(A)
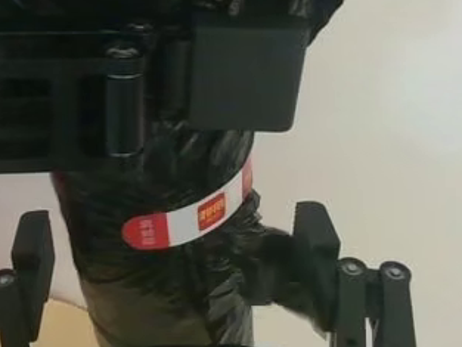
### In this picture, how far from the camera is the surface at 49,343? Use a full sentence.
From the viewpoint of this photo, the surface at 49,343 is 15.3 in away.

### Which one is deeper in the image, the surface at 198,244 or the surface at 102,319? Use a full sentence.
Of the surface at 102,319 and the surface at 198,244, the more remote from the camera is the surface at 102,319.

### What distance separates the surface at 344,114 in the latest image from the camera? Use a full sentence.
Seen from the camera, the surface at 344,114 in the latest image lies at a depth of 10.8 in.

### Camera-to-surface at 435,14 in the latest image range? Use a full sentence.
In camera coordinates, the surface at 435,14 in the latest image has a depth of 9.4 in.

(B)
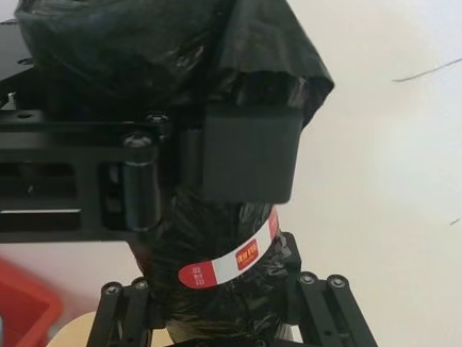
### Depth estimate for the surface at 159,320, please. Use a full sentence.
In camera coordinates, the surface at 159,320 has a depth of 5.5 in.

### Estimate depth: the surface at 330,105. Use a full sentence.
The z-distance from the camera to the surface at 330,105 is 9.4 in.

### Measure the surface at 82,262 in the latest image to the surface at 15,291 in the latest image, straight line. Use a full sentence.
The distance separating the surface at 82,262 in the latest image and the surface at 15,291 in the latest image is roughly 2.5 in.

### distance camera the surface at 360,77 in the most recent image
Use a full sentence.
The surface at 360,77 in the most recent image is at a depth of 8.9 in.

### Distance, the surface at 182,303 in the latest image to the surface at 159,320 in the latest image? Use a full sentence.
The estimated distance from the surface at 159,320 in the latest image to the surface at 182,303 in the latest image is 0.6 in.

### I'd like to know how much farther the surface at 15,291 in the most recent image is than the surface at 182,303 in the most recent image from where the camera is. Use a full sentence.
The surface at 15,291 in the most recent image is more remote from the camera than the surface at 182,303 in the most recent image by 9.2 in.

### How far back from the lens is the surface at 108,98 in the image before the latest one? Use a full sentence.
The camera is separated from the surface at 108,98 in the image before the latest one by 3.1 in.

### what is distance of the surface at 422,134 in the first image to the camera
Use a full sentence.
The surface at 422,134 in the first image lies at roughly 10.7 in from the camera.

